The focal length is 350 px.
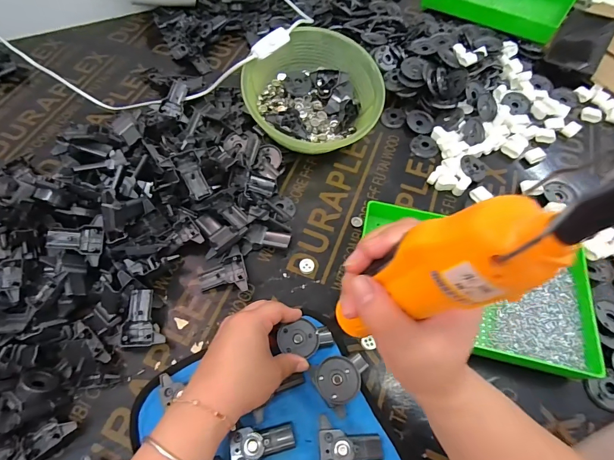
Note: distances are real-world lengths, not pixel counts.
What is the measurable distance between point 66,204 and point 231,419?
0.294 metres

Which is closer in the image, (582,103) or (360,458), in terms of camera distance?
(360,458)

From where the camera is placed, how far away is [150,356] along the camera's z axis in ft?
1.201

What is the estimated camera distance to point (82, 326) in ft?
1.202

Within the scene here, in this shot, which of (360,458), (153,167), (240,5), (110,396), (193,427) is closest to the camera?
(193,427)

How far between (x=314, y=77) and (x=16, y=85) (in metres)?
0.503

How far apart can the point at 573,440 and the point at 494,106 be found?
43.1 cm

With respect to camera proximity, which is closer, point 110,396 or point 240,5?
point 110,396

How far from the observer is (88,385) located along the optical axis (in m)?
0.345

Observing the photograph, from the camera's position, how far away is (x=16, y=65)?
0.575 m

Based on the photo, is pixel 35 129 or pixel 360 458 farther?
pixel 35 129

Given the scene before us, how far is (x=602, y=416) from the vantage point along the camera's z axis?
1.161ft

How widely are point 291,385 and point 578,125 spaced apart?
0.554 meters

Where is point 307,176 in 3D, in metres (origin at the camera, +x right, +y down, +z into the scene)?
(0.000, -0.076, 0.490)

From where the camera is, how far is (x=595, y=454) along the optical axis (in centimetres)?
34.0

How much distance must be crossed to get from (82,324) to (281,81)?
1.364ft

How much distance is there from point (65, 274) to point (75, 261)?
0.019 m

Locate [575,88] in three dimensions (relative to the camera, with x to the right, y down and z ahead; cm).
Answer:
(43.5, -23.1, 58.4)

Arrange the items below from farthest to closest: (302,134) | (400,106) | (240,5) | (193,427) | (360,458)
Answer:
(240,5)
(400,106)
(302,134)
(360,458)
(193,427)

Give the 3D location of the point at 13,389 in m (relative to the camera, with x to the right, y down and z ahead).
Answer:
(-0.281, 0.153, 0.322)

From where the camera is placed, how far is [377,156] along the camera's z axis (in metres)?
0.513

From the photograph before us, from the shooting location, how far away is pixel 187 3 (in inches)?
25.36

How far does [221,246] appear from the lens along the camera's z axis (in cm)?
39.6
